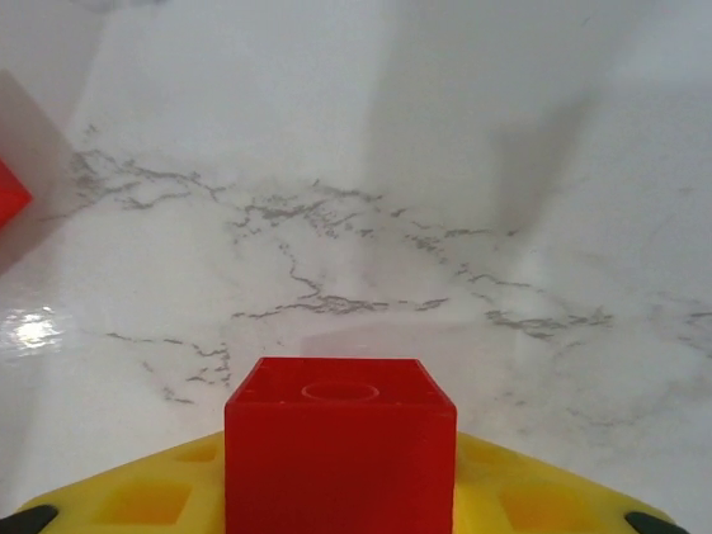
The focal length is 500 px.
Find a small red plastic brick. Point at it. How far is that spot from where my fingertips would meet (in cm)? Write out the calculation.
Where the fingertips would meet: pixel (339, 457), depth ≈ 9.5 cm
Small red plastic brick: pixel (340, 444), depth ≈ 6.7 cm
Ahead = object depth - fingertip depth = 6.7 - 9.5 = -2.8 cm
Right of the fingertips ≈ 0.0 cm
Down from the fingertips ≈ -1.0 cm
Distance = √(ahead² + right² + down²) = √((-2.8)² + 0.0² + (-1.0)²) = 3.0 cm
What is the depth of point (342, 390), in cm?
7.6
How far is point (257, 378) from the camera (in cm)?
8.3
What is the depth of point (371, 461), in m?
0.067
